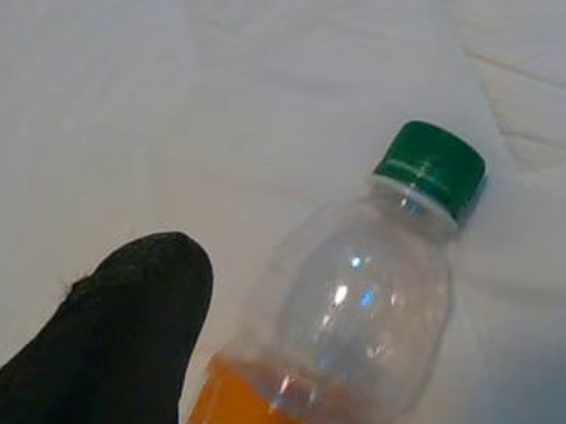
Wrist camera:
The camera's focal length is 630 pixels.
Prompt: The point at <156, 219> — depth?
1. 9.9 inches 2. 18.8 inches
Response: 1.

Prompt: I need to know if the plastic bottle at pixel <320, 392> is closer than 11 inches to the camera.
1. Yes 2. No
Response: 1.

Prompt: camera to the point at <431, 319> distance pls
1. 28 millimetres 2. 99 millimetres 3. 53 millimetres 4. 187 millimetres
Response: 4.

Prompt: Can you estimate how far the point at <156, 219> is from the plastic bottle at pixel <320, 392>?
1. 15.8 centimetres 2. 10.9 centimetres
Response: 2.

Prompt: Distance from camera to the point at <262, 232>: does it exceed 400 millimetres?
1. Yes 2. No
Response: 2.

